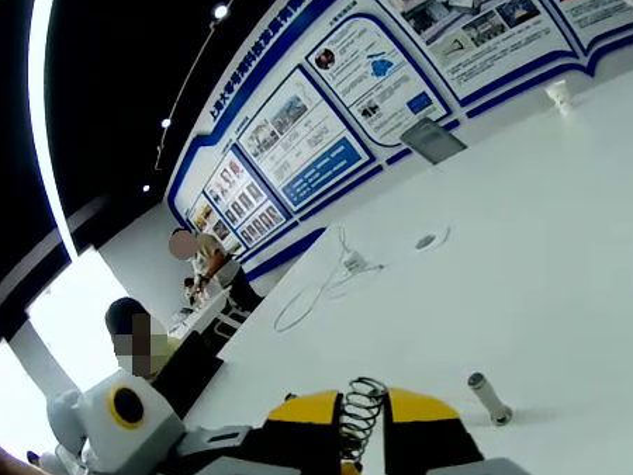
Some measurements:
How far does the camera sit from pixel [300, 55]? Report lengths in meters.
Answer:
2.16 m
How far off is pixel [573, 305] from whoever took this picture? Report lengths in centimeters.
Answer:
18 cm
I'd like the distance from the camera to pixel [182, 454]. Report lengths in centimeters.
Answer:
14 cm
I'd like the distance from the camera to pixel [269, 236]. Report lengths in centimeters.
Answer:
373 cm
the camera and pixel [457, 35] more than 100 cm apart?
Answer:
yes
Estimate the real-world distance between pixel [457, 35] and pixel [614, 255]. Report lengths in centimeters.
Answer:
201 cm
